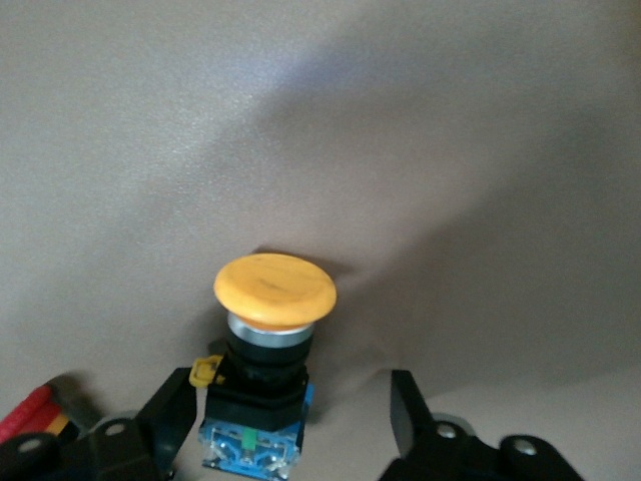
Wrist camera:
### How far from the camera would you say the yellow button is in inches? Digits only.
4.8

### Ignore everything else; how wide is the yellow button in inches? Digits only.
1.5

